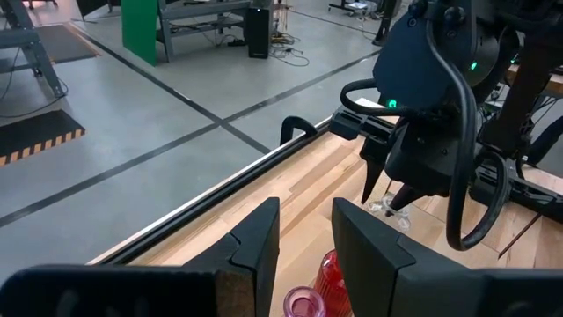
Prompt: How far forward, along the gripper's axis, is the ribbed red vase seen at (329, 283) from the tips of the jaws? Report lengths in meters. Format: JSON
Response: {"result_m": 0.127}

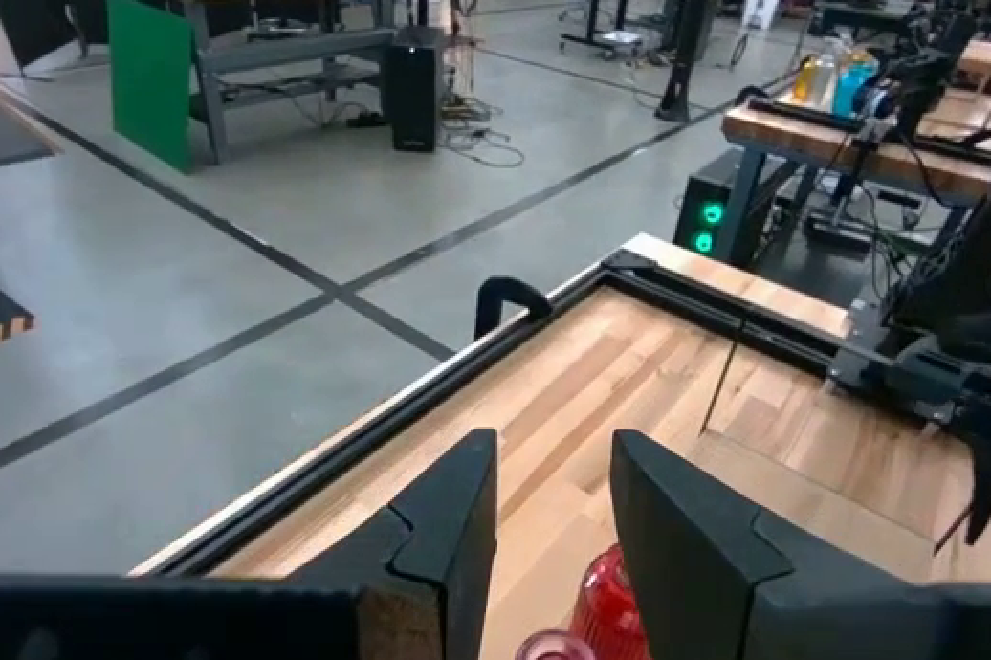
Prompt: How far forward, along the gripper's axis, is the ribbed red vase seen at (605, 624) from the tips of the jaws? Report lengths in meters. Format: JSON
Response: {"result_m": 0.140}

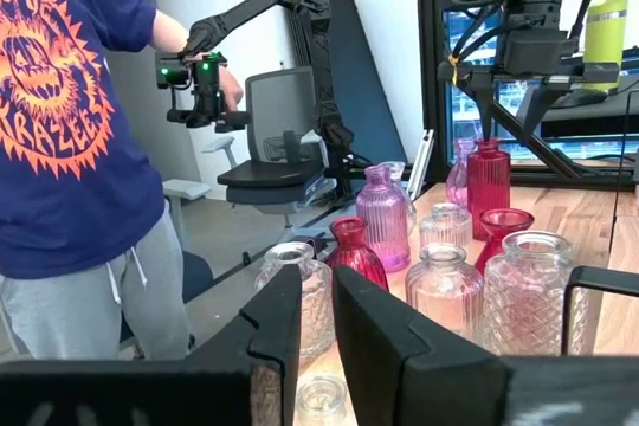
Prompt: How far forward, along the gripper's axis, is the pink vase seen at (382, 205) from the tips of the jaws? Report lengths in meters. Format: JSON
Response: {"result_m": 0.340}

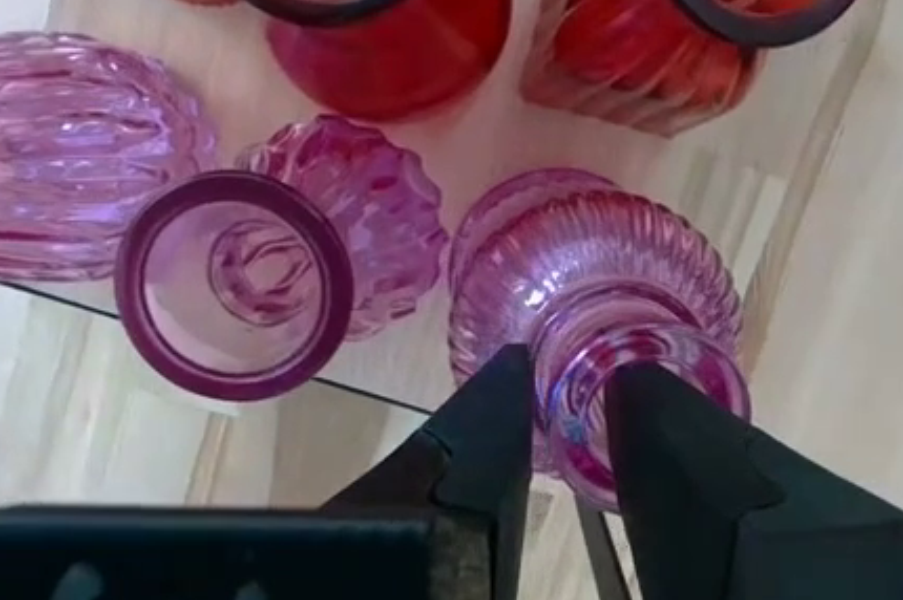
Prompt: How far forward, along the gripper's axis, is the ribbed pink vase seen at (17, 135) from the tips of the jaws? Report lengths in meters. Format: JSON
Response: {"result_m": 0.048}

